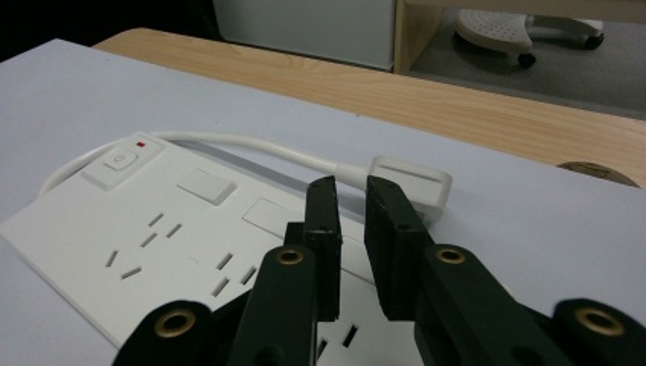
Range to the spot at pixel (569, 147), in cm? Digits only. 22
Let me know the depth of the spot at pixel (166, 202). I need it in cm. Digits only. 16
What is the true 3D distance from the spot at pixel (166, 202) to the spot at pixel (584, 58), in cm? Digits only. 182
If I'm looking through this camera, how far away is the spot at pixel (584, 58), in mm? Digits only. 1412
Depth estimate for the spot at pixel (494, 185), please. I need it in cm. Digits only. 18
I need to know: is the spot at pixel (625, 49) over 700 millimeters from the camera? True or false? True
